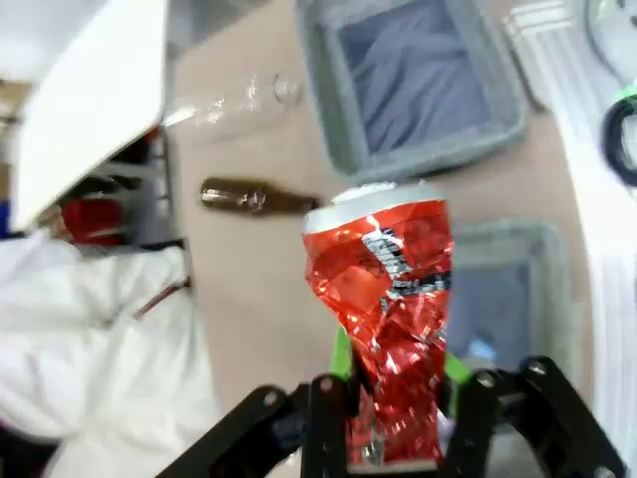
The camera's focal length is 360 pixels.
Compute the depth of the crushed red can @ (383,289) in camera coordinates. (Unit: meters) 0.111
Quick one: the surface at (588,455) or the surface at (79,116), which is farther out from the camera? surface at (79,116)
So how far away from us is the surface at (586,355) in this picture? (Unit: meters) 0.334
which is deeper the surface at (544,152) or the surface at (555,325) surface at (544,152)
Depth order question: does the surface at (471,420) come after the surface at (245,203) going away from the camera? No.
